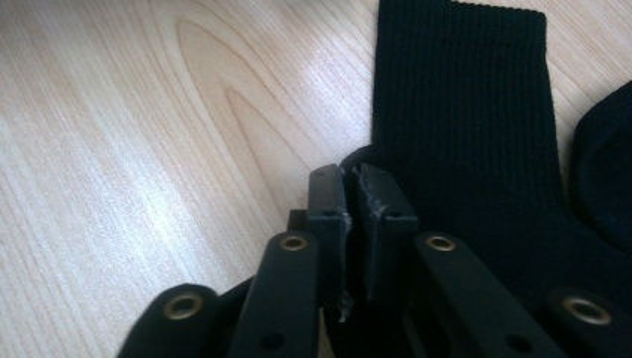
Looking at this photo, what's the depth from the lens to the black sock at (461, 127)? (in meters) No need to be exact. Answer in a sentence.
The black sock at (461, 127) is at a depth of 0.13 meters.
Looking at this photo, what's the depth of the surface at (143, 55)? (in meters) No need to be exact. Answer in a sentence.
The surface at (143, 55) is at a depth of 0.13 meters.
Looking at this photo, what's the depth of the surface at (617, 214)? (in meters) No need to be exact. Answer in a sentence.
The surface at (617, 214) is at a depth of 0.12 meters.
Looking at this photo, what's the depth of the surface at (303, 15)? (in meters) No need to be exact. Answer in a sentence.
The surface at (303, 15) is at a depth of 0.14 meters.
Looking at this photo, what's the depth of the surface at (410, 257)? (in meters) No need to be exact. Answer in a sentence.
The surface at (410, 257) is at a depth of 0.07 meters.
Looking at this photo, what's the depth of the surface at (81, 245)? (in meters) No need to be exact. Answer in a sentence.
The surface at (81, 245) is at a depth of 0.10 meters.
